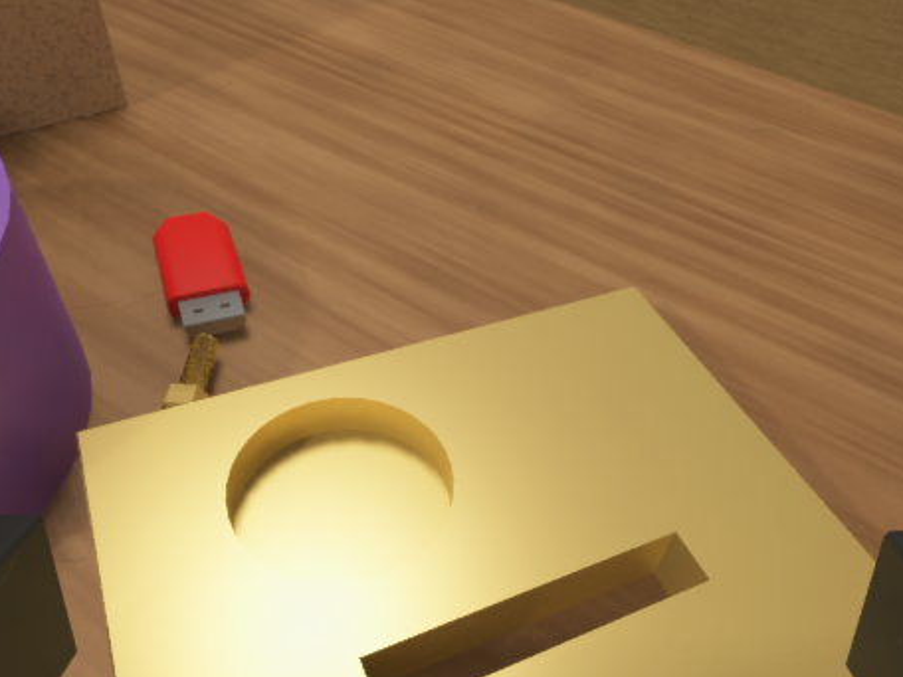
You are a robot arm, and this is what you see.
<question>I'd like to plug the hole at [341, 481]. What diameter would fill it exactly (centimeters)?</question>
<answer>Around 4.1 centimetres</answer>
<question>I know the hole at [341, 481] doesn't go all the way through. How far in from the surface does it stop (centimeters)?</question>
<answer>Around 1.0 centimetres</answer>
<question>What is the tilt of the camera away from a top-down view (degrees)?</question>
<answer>Around 46 degrees</answer>
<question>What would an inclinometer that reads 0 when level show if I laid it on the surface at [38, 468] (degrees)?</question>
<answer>Around 90 degrees</answer>
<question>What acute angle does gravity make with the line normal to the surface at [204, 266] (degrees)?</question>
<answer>Around 0 degrees</answer>
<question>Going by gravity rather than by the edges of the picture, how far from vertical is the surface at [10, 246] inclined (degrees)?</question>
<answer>Around 2 degrees</answer>
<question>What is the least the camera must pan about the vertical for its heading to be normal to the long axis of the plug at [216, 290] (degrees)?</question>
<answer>Around 69 degrees</answer>
